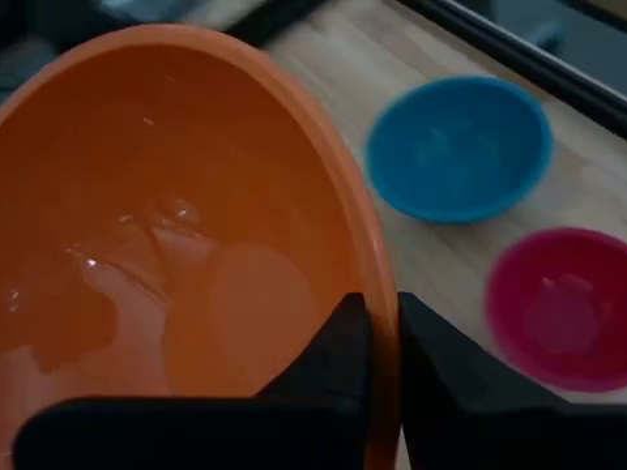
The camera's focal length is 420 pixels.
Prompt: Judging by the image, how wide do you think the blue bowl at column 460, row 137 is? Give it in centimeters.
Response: 15 cm

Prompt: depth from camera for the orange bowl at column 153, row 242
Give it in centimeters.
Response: 18 cm

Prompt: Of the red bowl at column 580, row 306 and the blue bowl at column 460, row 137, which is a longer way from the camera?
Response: the blue bowl

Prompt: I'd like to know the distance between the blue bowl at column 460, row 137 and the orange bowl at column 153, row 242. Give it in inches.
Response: 13 in

